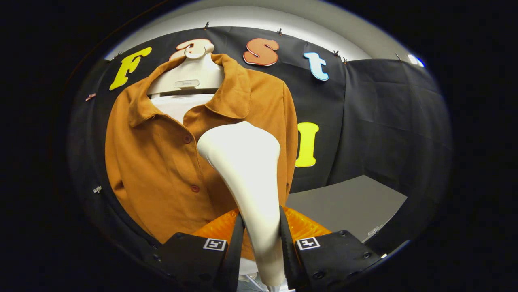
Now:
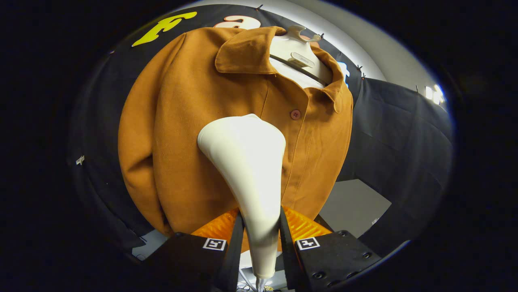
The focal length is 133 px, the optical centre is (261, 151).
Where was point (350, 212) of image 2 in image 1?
[337, 223]
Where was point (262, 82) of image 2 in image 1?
[153, 123]
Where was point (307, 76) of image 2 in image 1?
[201, 94]
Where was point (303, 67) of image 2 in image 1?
[195, 87]
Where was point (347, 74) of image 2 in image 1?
[321, 63]
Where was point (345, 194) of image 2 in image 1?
[338, 199]
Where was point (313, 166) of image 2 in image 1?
hidden
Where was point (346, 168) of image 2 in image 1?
[353, 164]
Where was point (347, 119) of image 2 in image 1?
[272, 116]
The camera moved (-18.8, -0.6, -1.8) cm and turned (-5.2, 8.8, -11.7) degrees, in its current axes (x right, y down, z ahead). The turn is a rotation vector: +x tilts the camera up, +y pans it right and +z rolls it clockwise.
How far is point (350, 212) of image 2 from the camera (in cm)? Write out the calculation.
Match in image 1: (337, 223)
Lens distortion: too large to triangulate
Estimated depth ≈ 33.1 cm
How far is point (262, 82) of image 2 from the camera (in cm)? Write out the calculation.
Match in image 1: (153, 123)
Lens distortion: too large to triangulate
Estimated depth ≈ 14.4 cm
